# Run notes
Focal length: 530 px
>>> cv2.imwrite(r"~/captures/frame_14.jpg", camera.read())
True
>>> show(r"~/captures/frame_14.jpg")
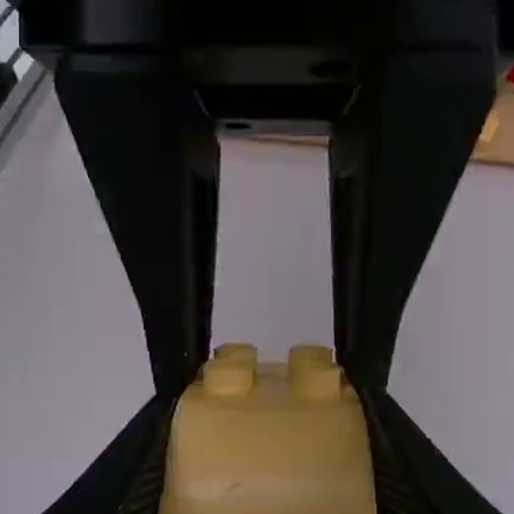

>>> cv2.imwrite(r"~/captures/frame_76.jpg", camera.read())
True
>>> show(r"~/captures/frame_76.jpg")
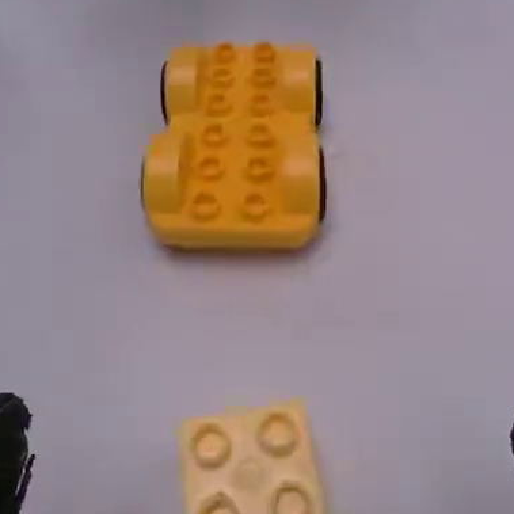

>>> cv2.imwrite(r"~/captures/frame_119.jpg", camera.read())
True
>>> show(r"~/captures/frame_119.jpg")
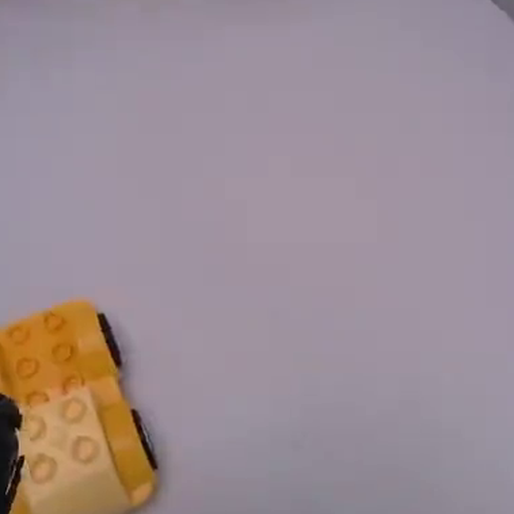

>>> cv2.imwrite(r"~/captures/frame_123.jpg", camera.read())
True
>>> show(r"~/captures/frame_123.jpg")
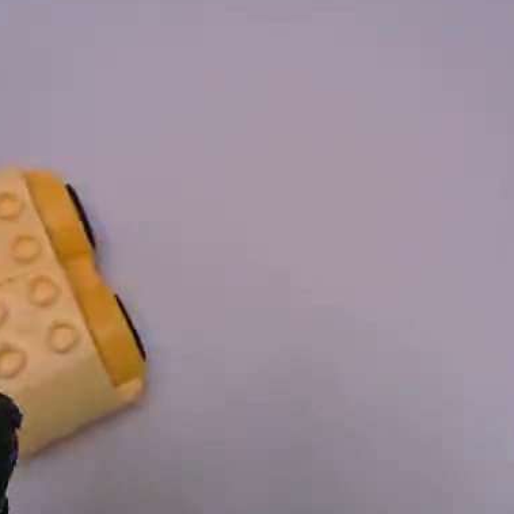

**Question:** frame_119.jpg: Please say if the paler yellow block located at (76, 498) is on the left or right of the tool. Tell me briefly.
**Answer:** Left!

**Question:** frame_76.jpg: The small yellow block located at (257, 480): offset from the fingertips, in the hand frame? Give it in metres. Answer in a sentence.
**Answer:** The move is 0.004 m left, 0.035 m down and 0.016 m forward.

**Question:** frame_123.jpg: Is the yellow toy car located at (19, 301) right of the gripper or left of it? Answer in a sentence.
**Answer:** It's left for the yellow toy car located at (19, 301).

